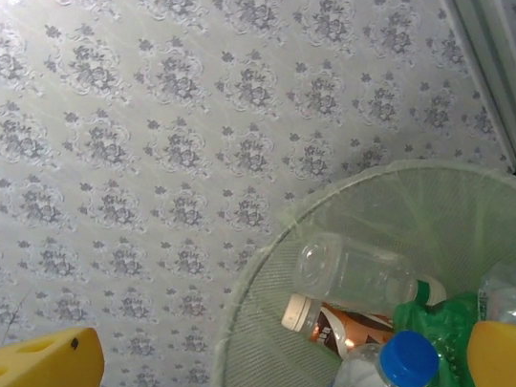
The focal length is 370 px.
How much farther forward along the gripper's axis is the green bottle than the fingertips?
14.1cm
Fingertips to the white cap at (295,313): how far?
25.2cm
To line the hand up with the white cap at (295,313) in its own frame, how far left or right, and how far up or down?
1.3cm to the right / 16.3cm down
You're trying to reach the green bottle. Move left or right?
right
